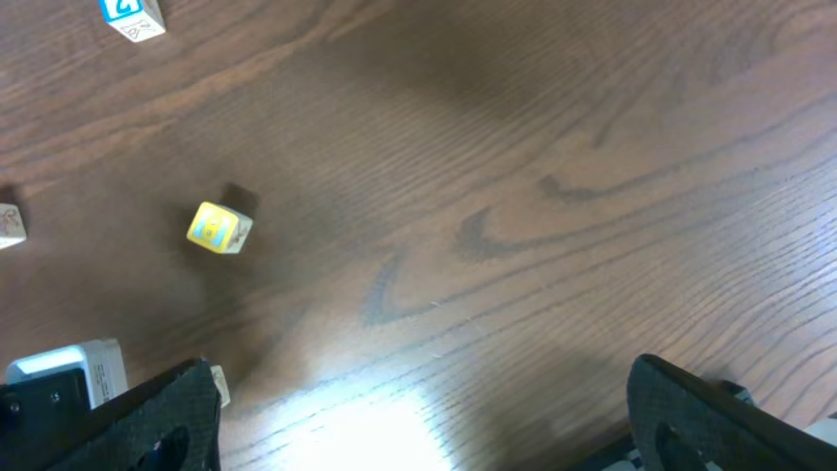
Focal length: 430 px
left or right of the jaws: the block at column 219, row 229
left
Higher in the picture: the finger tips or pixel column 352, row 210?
pixel column 352, row 210
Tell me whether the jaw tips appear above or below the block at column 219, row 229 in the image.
below
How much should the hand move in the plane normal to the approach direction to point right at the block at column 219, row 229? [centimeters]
left 14.3 centimeters, then down 5.3 centimeters
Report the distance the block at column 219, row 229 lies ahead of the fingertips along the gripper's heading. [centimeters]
20.7 centimeters
